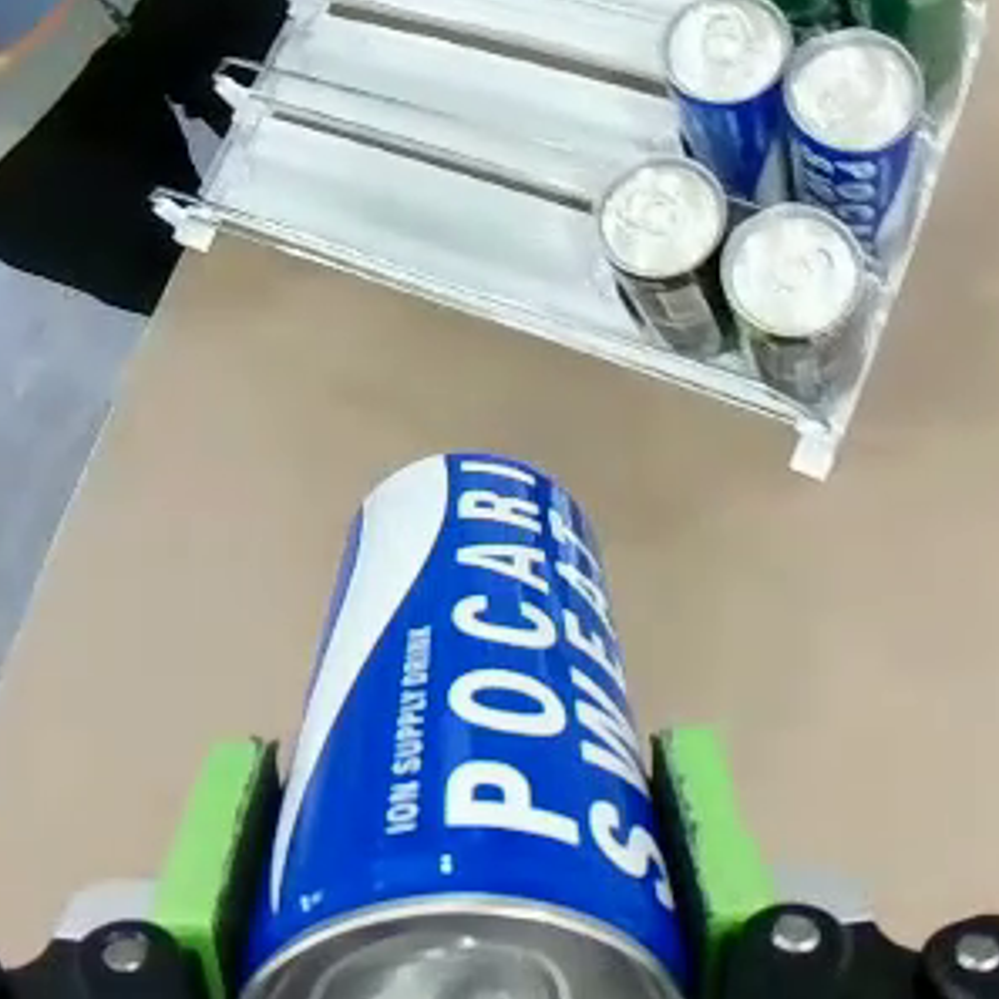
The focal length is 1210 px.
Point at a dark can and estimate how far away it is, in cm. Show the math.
Pixel: (660, 213)
Edge pixels: (607, 259), (711, 259)
Span in the image = 711 - 607 = 104 px
Actual span ~ 4.0 cm
Depth = focal length * actual span / span in the image = 1210 * 4.0 / 104 = 46.5 cm
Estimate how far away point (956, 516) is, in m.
0.52
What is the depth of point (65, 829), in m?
0.61
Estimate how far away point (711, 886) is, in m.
0.11
